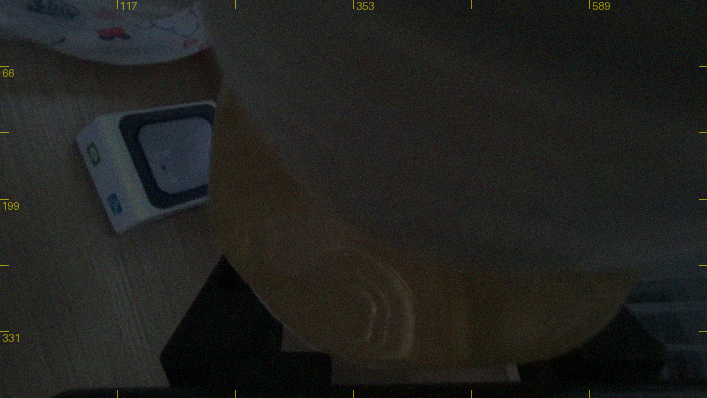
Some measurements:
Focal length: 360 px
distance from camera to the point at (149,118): 31.5 cm
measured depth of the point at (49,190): 29.7 cm
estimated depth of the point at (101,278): 31.2 cm
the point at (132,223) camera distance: 30.7 cm
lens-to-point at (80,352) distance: 28.9 cm
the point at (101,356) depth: 30.0 cm
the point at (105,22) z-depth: 33.5 cm
